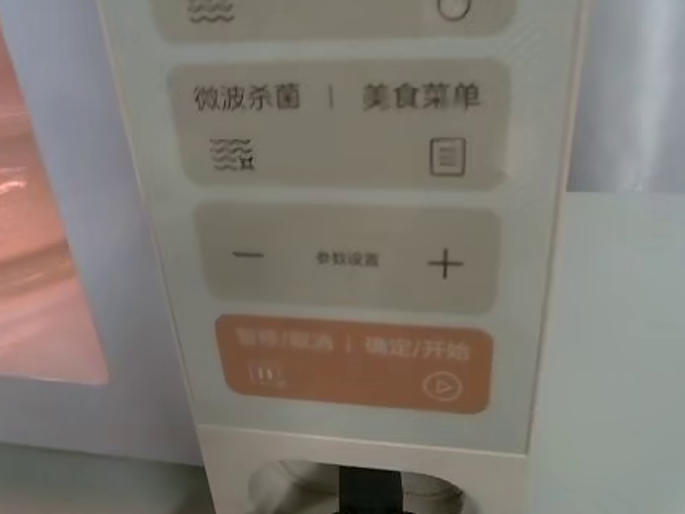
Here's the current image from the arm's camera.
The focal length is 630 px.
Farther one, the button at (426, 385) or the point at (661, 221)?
Between the button at (426, 385) and the point at (661, 221), the more distant from the lens is the point at (661, 221).
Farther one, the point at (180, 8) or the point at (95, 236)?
As for the point at (180, 8) and the point at (95, 236), the farther away is the point at (95, 236).
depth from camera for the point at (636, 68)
The point at (636, 68) is at a depth of 43.0 centimetres.
